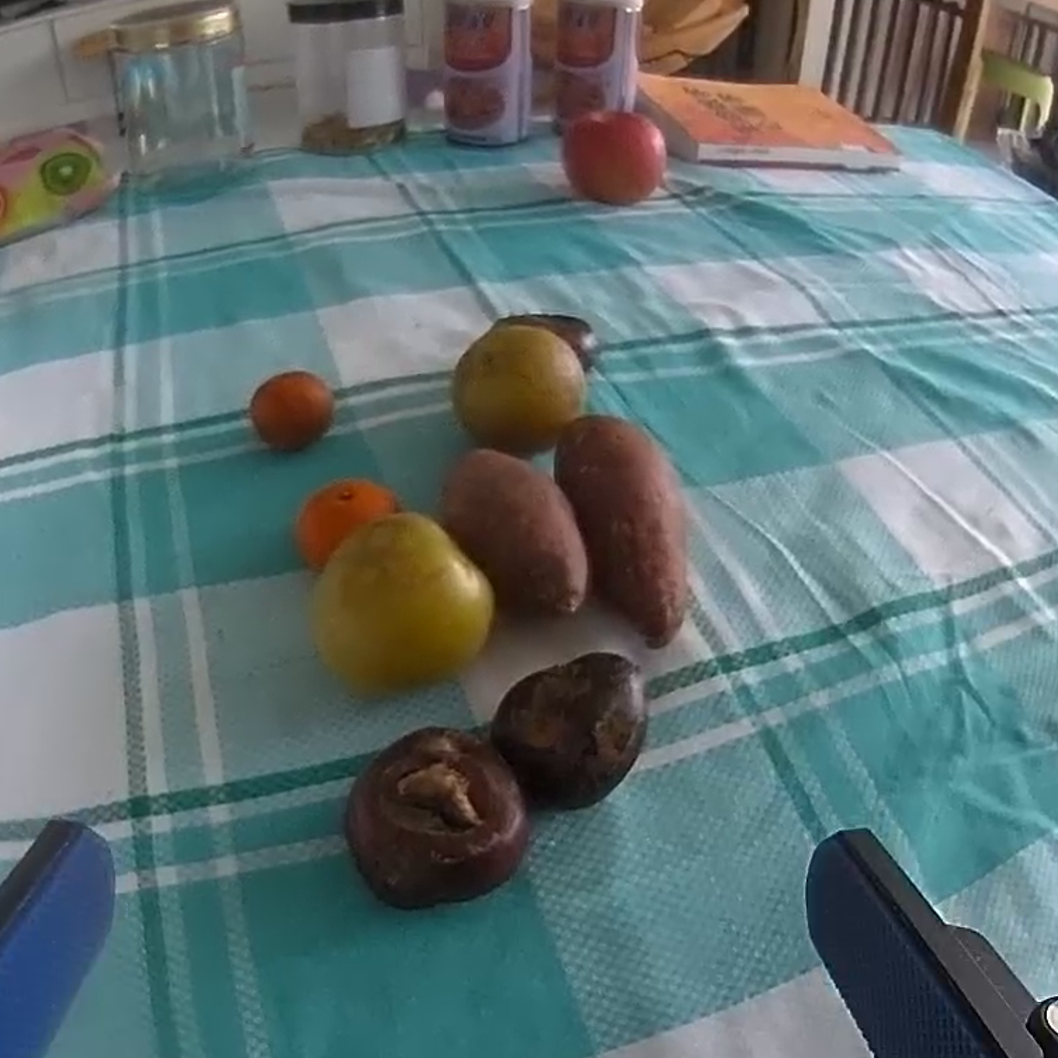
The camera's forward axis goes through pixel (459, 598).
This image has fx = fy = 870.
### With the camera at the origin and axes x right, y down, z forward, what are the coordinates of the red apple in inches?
[3.9, -10.4, 18.7]

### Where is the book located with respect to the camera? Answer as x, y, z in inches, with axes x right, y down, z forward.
[7.9, -14.0, 22.7]

